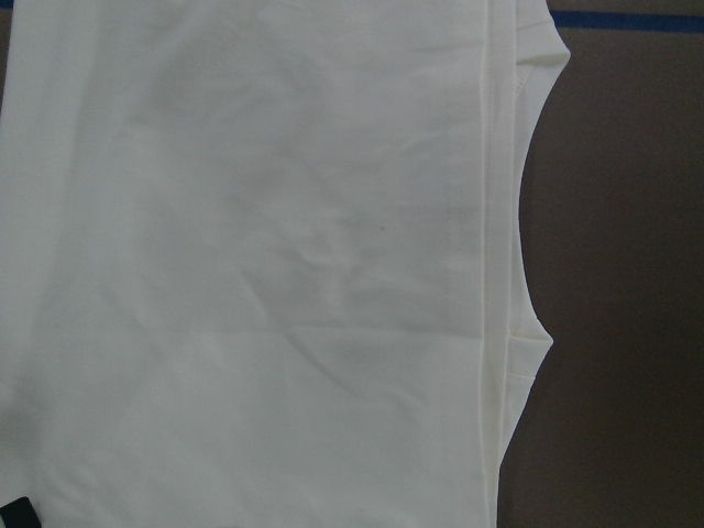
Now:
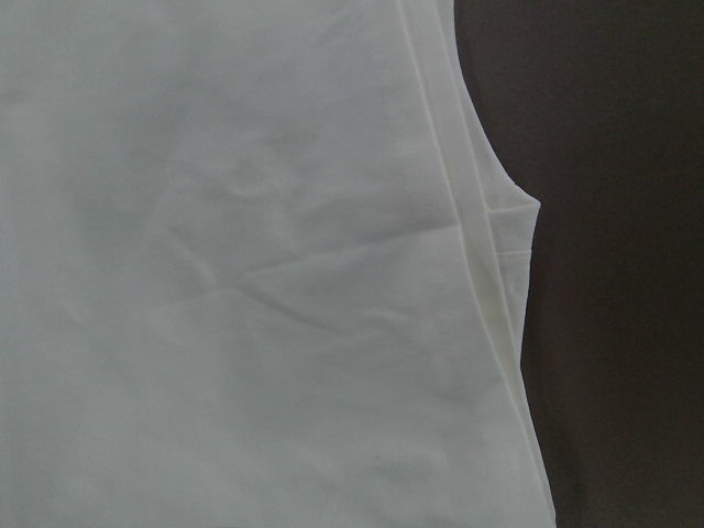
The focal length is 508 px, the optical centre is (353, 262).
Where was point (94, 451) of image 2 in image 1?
[126, 436]
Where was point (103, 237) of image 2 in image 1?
[184, 260]
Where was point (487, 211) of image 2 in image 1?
[509, 336]
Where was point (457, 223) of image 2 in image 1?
[481, 338]
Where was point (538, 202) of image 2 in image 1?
[551, 340]
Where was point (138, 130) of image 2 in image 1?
[237, 180]
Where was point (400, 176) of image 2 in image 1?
[445, 284]
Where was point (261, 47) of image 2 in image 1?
[359, 143]
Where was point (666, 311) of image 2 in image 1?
[631, 460]
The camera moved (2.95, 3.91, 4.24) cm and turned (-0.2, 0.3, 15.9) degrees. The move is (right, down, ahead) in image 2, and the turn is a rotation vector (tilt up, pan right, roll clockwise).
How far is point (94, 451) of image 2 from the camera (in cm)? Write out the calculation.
Same point in image 1: (126, 436)
Lens distortion: small
Corrected for the turn = (126, 436) rotated by (0.2, -0.3, -15.9) degrees = (179, 490)
Shift in x = 179 - 94 = 85 px
Pixels from centre = 179 - 353 = -174 px
Depth = (focal length × move right - pixels from centre × move ahead) / shift = (508 × 2.95 - (-174) × 4.24) / 85 = (1498.6 - (-737.76)) / 85 = 2236.36 / 85 = 26.3 cm
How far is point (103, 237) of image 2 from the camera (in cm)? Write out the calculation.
Same point in image 1: (184, 260)
Lens distortion: small
Corrected for the turn = (184, 260) rotated by (0.2, -0.3, -15.9) degrees = (187, 305)
Shift in x = 187 - 103 = 84 px
Pixels from centre = 187 - 353 = -166 px
Depth = (focal length × move right - pixels from centre × move ahead) / shift = (508 × 2.95 - (-166) × 4.24) / 84 = (1498.6 - (-703.84)) / 84 = 2202.44 / 84 = 26.2 cm
